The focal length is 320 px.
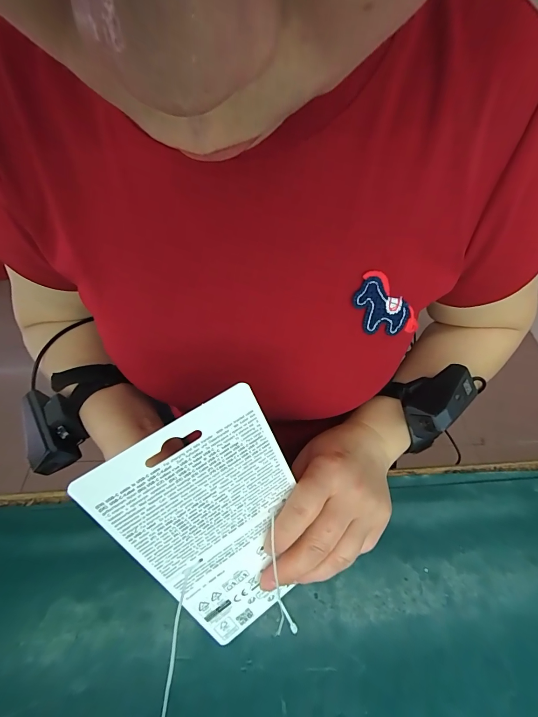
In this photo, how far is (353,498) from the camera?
8.60 inches

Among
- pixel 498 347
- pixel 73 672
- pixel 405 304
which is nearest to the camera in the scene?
pixel 405 304

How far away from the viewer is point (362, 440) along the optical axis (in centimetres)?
26.0

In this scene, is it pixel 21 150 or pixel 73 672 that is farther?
pixel 73 672

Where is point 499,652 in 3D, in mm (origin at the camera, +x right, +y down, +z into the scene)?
(162, 206, 224)

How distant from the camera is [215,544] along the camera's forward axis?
20.1 cm

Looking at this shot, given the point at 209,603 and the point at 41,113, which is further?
the point at 209,603

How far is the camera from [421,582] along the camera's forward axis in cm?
24.9

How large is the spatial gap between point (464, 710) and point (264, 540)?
17.1 centimetres

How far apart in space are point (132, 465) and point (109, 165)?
0.548ft

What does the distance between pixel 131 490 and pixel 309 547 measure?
118mm

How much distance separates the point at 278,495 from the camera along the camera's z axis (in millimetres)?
211

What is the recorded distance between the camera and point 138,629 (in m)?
0.239

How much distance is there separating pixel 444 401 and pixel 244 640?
0.749 ft

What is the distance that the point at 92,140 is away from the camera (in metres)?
0.181

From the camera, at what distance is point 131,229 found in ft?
0.624

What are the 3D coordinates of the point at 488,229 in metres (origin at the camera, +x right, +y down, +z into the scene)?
(0.136, -0.080, 0.198)

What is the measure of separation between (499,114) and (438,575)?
0.309m

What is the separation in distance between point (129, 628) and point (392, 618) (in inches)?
7.75

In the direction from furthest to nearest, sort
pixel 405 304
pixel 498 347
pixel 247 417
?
pixel 498 347, pixel 405 304, pixel 247 417

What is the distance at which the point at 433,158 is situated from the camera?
16.9cm

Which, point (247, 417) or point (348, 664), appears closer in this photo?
point (247, 417)

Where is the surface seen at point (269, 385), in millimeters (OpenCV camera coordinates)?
(0, 19, 227)
